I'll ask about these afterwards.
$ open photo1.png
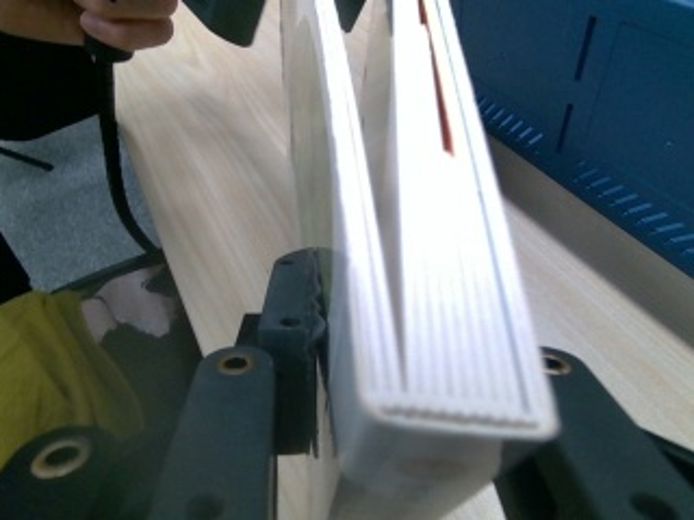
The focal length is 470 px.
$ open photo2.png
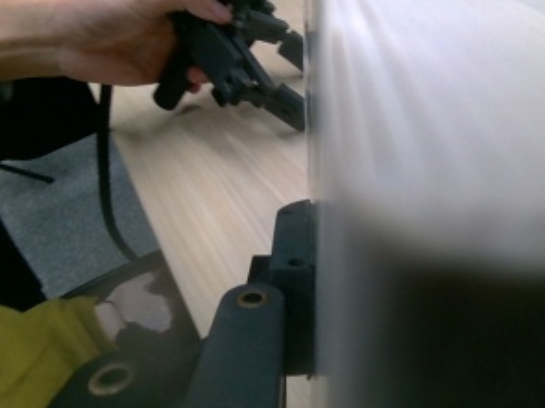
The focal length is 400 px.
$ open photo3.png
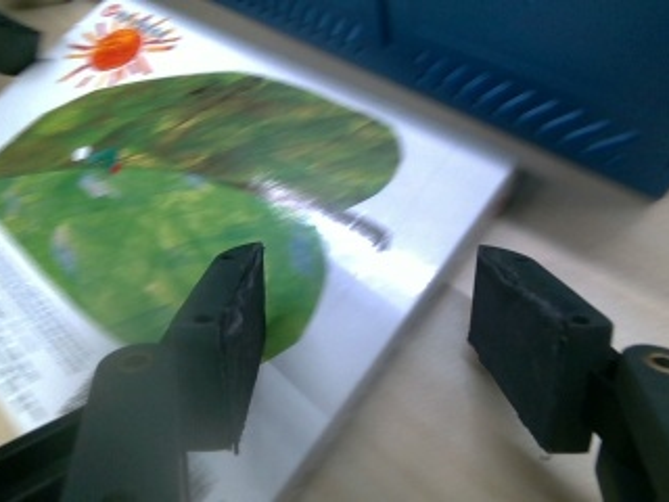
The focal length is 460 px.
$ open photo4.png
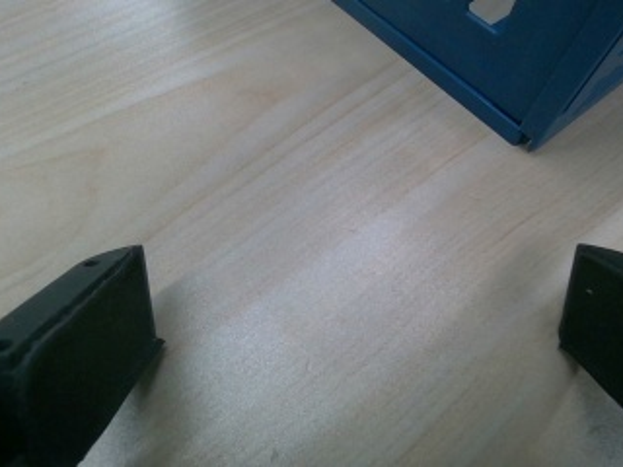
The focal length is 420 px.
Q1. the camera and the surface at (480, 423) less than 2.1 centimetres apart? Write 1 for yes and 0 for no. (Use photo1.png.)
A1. 0

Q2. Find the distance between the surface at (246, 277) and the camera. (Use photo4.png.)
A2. 10.5 centimetres

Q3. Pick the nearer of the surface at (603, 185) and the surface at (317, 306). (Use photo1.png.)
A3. The surface at (317, 306)

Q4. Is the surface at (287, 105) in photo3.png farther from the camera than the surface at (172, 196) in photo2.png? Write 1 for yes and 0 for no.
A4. 0

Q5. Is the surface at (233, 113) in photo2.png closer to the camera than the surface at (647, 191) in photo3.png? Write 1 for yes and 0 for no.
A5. 0

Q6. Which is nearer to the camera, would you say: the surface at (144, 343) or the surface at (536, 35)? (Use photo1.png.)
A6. The surface at (536, 35)

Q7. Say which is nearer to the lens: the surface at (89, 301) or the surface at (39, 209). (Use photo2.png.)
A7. The surface at (89, 301)

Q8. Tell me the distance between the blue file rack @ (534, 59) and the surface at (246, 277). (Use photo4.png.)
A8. 8.8 centimetres

